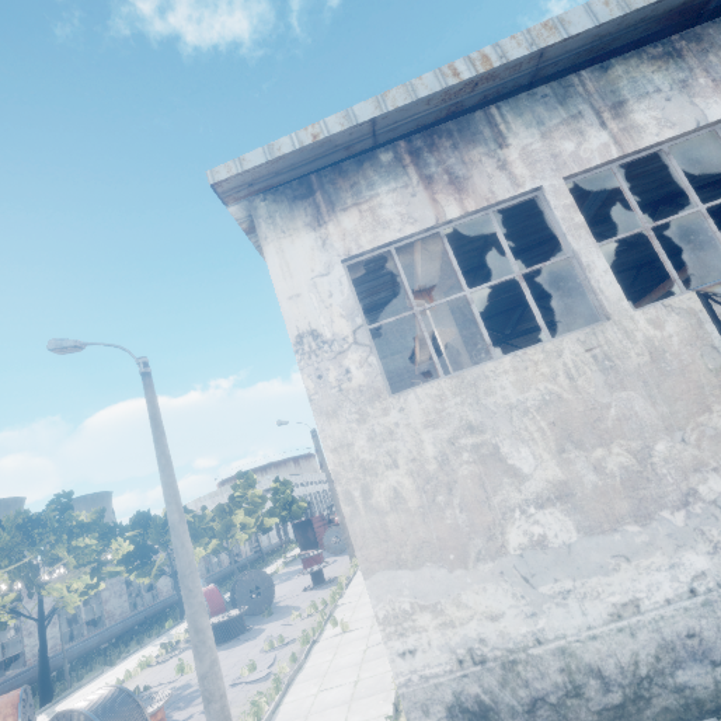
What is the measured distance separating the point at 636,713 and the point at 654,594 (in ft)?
5.03

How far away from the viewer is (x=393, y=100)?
25.7 ft

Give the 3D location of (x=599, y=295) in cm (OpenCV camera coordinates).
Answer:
(386, -105, 736)

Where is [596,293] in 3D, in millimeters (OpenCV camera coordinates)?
(3852, -1085, 7423)

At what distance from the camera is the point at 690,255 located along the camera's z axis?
77.3 ft

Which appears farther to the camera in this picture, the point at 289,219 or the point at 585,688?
the point at 289,219

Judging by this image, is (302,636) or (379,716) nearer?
(379,716)

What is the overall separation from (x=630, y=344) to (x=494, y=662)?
5.14 metres

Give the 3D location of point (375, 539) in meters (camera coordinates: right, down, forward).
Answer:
(0.22, 2.75, 6.87)

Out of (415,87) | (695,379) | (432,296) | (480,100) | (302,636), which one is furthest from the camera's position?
(302,636)

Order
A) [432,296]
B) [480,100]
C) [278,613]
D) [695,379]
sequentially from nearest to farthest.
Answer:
[695,379] → [480,100] → [432,296] → [278,613]

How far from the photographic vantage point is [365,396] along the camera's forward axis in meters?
7.41

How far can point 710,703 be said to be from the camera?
5.90 metres

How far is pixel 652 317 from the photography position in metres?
7.17

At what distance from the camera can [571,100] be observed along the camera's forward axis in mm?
8245

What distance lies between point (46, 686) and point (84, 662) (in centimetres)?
629

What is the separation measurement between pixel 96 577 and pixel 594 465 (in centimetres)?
2198

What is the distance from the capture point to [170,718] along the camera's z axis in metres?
12.1

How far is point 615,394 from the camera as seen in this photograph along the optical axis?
696cm

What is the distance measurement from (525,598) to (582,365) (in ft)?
11.8

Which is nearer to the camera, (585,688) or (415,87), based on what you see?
(585,688)

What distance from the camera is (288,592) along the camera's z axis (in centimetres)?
2559

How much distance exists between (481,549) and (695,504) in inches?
121
